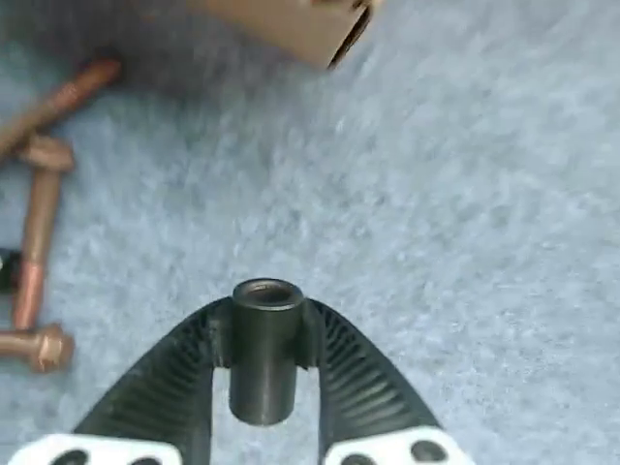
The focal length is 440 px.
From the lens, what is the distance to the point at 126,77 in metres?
0.17

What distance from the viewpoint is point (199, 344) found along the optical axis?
4.07 inches

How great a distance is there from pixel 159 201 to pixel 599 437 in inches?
9.12

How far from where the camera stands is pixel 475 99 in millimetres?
181

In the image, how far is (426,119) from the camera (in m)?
0.18

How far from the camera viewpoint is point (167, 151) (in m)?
0.17

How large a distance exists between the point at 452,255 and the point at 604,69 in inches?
3.97

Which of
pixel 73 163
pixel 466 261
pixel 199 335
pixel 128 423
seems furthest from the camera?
pixel 466 261

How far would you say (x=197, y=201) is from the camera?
0.18 m

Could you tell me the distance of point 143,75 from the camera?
0.17 m

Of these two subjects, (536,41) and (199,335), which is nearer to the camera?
(199,335)

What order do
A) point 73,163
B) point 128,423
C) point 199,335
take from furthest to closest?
1. point 73,163
2. point 199,335
3. point 128,423

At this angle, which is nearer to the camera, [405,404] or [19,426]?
[405,404]

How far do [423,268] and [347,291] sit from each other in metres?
0.04

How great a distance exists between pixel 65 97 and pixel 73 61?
0.054 ft

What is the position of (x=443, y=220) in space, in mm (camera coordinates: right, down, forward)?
(55, -5, 189)

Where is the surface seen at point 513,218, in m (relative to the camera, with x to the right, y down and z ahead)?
(0.086, -0.006, 0.192)

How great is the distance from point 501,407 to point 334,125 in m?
0.15

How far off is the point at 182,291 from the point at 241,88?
0.09 metres

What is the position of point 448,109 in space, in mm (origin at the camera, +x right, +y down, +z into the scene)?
(54, -51, 181)

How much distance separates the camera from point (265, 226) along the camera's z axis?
0.18m

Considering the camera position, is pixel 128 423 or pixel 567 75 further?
pixel 567 75

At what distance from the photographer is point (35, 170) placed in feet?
0.52
